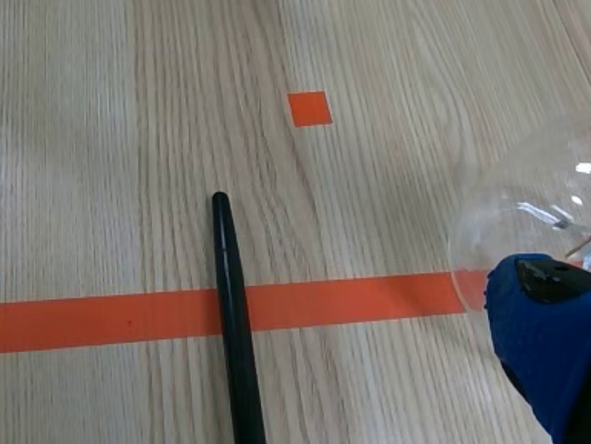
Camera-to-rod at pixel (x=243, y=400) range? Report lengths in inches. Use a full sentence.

From the lens, the rod at pixel (x=243, y=400) is about 8.9 inches away.

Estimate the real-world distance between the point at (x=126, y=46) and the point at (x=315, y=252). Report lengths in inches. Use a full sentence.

As the crow flies, the point at (x=126, y=46) to the point at (x=315, y=252) is 5.4 inches.

